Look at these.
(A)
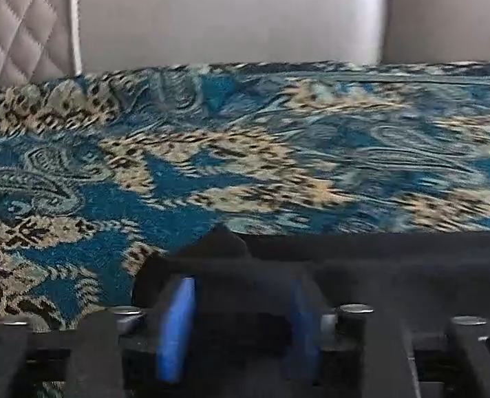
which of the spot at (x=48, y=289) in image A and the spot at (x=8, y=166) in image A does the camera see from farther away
the spot at (x=8, y=166) in image A
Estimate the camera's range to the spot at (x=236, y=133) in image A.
336 mm
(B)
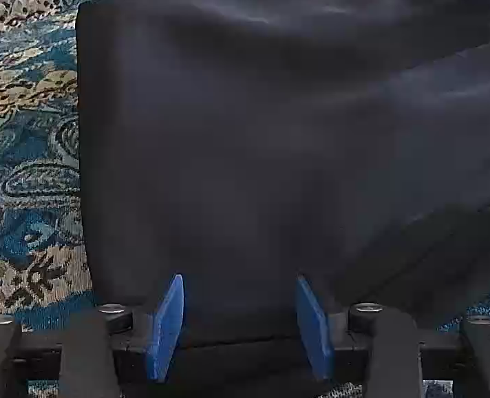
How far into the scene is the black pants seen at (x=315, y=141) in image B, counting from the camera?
209 mm
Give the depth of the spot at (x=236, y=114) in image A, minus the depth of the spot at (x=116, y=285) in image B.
197 mm
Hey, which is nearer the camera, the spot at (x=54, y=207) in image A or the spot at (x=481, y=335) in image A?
the spot at (x=481, y=335) in image A
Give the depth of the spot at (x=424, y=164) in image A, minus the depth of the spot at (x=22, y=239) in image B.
92 mm
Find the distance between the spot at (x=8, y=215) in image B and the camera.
219 mm
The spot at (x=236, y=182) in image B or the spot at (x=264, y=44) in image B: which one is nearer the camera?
the spot at (x=236, y=182) in image B
